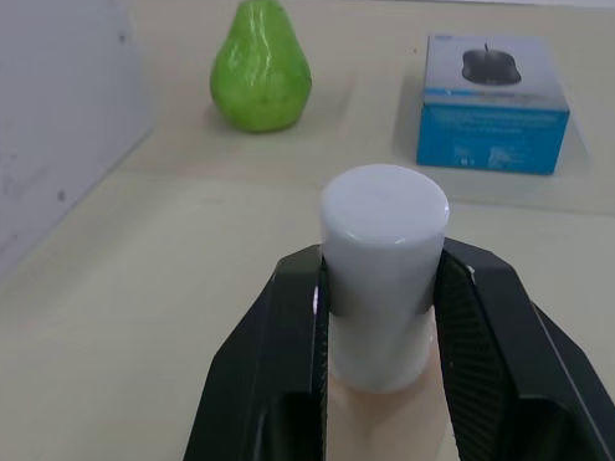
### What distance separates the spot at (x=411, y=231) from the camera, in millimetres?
81 millimetres

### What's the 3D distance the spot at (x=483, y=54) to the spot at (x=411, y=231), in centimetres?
28.6 centimetres

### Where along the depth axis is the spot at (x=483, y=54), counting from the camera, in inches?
12.6 inches

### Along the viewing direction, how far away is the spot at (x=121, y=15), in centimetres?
30.1 centimetres

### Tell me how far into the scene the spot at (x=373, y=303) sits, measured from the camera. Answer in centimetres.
8.9 centimetres

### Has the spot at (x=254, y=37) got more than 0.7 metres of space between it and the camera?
No

